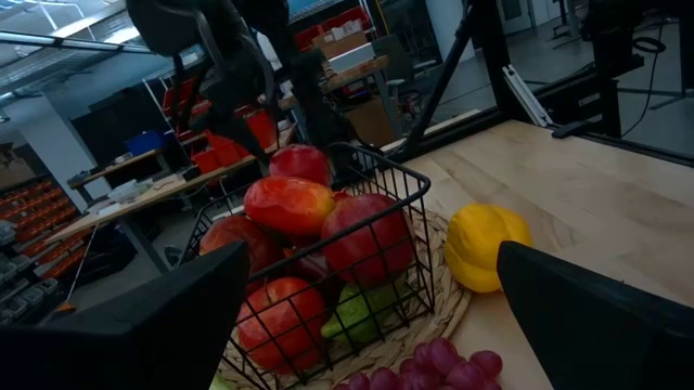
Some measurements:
fingertips nearer the basket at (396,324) or the dark-red fruit at (485,358) = The dark-red fruit.
left/right shift for the red apple at (355,248) = Left 0.006 metres.
the red apple at (355,248) observed depth = 0.285 metres.
